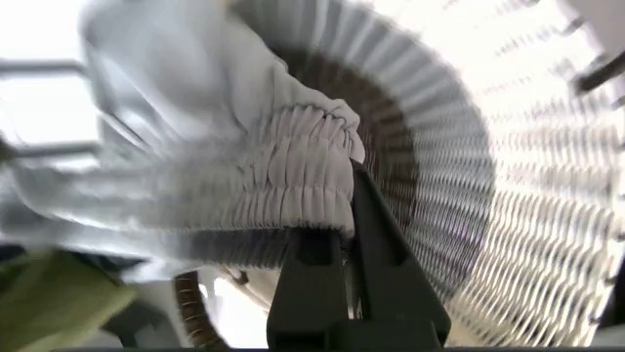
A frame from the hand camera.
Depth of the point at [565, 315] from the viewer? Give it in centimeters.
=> Around 30.8 centimeters.
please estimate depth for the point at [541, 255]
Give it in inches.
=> Around 13.5 inches.
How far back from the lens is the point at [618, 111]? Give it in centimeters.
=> Around 25.8 centimeters.
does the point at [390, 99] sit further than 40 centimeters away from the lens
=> Yes.
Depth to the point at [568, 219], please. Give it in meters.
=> Around 0.320 meters.
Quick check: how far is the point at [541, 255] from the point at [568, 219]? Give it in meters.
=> Around 0.050 meters.
